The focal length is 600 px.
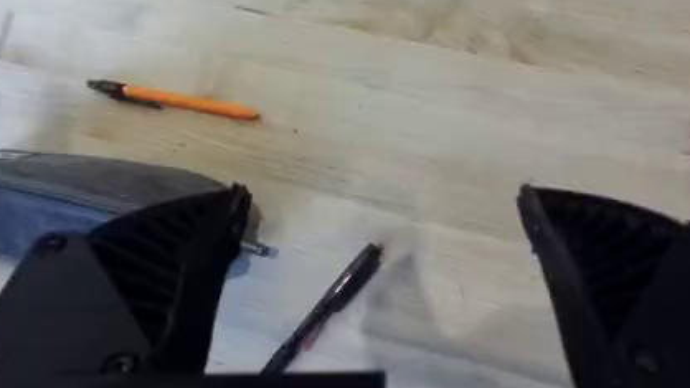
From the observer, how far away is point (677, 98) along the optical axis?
1.433ft

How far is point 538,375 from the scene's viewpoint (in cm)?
41.4

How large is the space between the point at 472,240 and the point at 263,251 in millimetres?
155

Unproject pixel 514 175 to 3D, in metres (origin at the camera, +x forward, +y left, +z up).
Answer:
(0.444, -0.126, 0.014)

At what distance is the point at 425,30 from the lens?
47.5 cm

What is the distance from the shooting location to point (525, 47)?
1.512 ft

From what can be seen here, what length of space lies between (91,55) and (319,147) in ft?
0.713

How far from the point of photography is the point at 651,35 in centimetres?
44.9

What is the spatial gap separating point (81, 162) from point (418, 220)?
24.1 centimetres

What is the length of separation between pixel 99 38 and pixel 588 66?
40.5 centimetres

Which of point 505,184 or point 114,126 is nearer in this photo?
point 505,184

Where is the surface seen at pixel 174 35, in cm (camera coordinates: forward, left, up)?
(50.9, 14.3, 13.4)

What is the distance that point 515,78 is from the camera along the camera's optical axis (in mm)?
457

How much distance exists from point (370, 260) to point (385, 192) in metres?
0.052

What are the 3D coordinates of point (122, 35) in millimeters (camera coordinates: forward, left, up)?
(517, 189, 136)

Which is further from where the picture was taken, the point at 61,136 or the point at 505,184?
the point at 61,136

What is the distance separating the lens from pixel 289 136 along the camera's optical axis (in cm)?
47.6

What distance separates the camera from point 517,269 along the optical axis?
430 millimetres

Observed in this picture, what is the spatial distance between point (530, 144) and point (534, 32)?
0.303 feet

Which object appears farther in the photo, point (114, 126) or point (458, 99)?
point (114, 126)

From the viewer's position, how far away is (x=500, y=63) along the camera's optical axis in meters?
0.461
